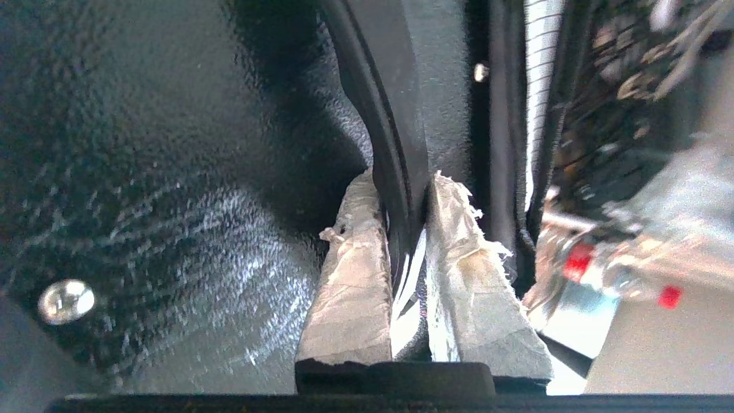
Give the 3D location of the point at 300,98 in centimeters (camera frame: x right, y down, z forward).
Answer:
(-4.0, -6.5, 21.9)

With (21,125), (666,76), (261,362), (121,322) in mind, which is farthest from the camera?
(666,76)

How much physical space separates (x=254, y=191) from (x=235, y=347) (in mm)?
115

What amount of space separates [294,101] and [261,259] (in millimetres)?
106

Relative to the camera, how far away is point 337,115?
0.787 feet

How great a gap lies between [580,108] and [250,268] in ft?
1.342

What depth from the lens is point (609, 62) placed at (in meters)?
0.407

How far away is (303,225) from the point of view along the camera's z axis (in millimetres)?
262

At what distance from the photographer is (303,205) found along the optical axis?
255mm

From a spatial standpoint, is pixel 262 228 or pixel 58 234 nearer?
pixel 58 234

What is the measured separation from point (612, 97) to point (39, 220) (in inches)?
21.24

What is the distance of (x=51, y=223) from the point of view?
16.9 cm

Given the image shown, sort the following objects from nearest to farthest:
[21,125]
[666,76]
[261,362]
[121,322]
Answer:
1. [21,125]
2. [121,322]
3. [261,362]
4. [666,76]

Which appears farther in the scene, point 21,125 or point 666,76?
point 666,76

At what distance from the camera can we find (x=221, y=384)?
0.259 m

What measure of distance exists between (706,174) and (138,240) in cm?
68.1

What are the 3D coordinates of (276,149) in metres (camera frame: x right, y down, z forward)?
(-0.056, -0.036, 0.224)

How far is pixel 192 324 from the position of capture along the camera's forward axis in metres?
0.229

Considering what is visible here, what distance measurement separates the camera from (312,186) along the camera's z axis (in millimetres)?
254

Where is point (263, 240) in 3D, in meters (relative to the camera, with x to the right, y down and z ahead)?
(-0.069, 0.020, 0.244)

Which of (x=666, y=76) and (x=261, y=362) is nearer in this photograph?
(x=261, y=362)

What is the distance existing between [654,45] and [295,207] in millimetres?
455

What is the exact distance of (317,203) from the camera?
10.38 inches
